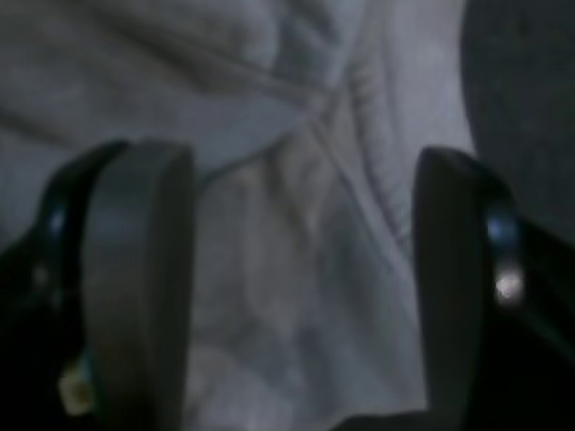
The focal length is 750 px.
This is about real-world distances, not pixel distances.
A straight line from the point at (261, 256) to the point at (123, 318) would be 10 centimeters long.
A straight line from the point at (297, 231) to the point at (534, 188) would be 7 centimeters long.
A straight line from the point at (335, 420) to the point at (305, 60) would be 9 centimeters long.
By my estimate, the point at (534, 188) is 20 centimeters from the camera.
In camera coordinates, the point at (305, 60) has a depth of 15 centimeters.
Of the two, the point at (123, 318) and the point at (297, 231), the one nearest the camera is the point at (123, 318).
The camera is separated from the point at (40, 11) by 15 centimeters.
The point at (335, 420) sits 18 centimeters from the camera.
